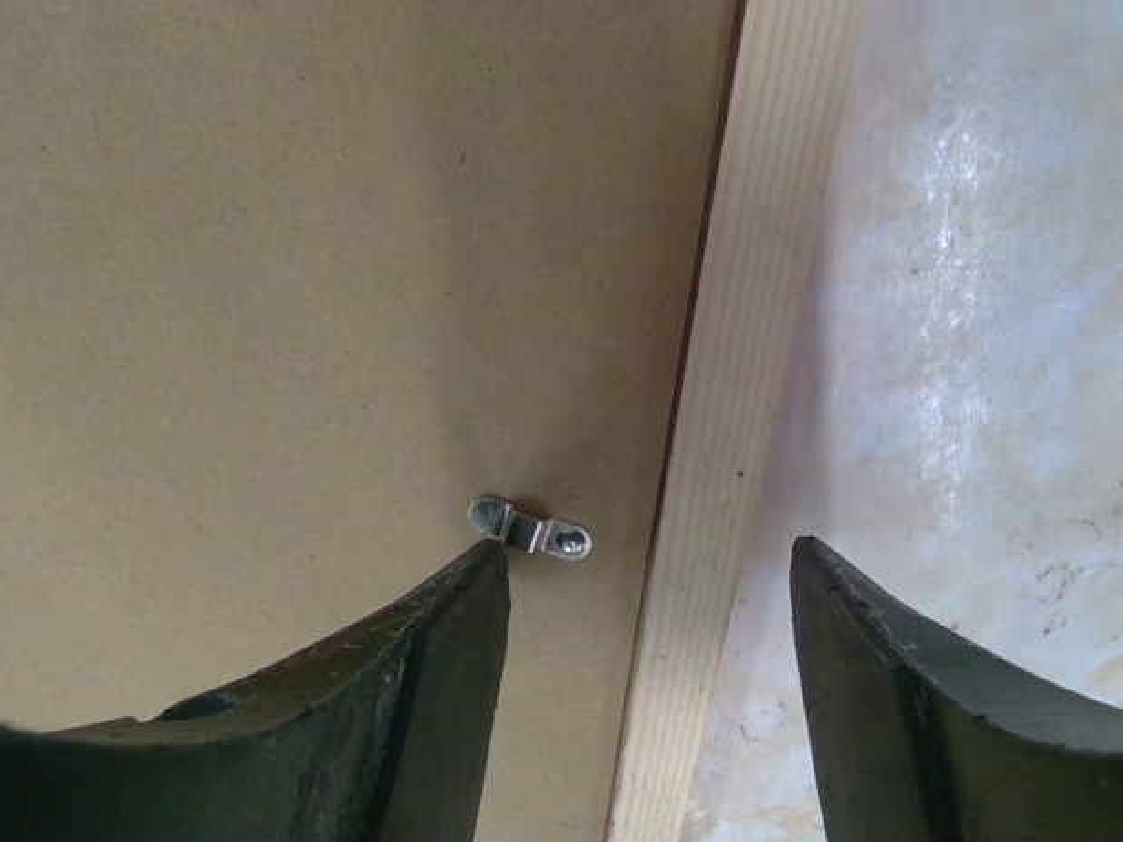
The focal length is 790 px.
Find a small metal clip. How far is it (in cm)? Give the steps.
Location: (554, 537)
Opposite edges: (469, 509), (589, 552)
Apparent size = sqrt((589 - 469)^2 + (552 - 509)^2) = 127 px
Real size: about 2.6 cm
Depth = focal length * real size / apparent size = 790 * 2.6 / 127 = 16.2 cm
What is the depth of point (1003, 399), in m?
0.14
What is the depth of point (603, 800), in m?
0.19
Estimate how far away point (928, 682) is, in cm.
8.1
